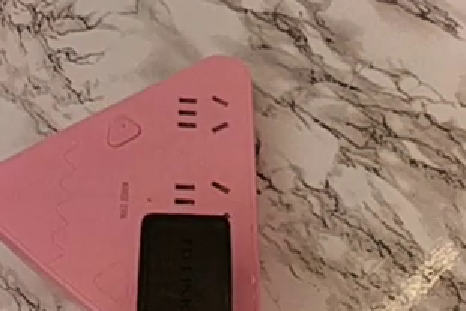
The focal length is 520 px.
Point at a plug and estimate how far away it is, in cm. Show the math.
Pixel: (185, 296)
Edge pixels: (139, 283), (230, 283)
Size in pixels = 230 - 139 = 91 px
Real size ~ 2.5 cm
Distance from the camera = focal length * real size / size in pixels = 520 * 2.5 / 91 = 14.3 cm
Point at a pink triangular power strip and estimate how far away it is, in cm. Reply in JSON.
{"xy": [68, 202], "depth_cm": 19.5}
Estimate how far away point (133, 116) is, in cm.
22.1
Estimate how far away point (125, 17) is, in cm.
30.8
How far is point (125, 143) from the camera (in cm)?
21.3
